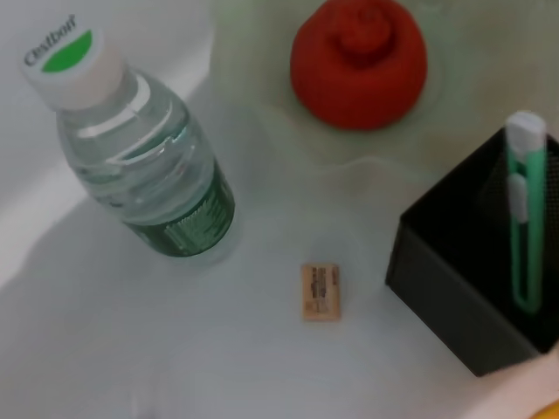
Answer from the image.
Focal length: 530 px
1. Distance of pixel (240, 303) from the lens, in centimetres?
31.5 centimetres
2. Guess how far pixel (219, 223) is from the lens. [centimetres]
29.0 centimetres
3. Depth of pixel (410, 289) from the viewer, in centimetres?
27.3 centimetres
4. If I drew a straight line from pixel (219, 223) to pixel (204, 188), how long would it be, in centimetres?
4.0 centimetres
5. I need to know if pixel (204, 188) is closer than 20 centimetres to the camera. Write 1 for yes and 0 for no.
0
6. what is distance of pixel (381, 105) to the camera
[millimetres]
322 millimetres
